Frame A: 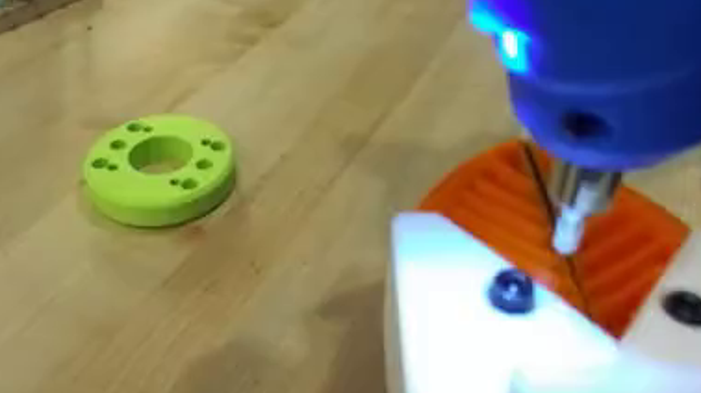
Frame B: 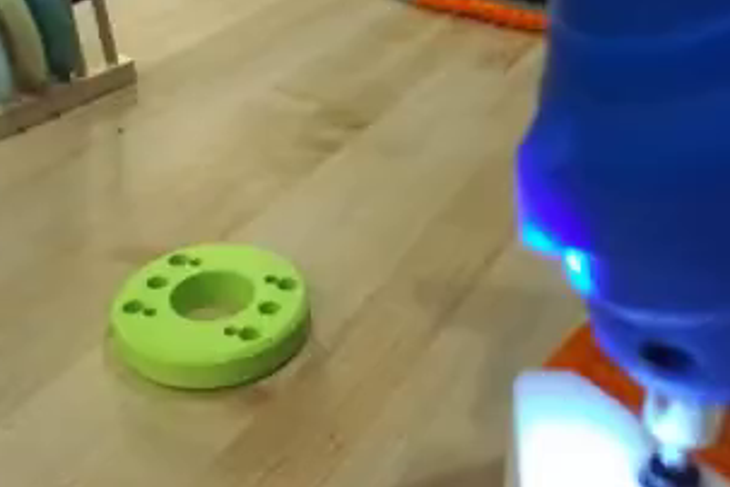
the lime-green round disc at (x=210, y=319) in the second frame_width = 88 millimetres
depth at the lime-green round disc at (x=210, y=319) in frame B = 419 millimetres
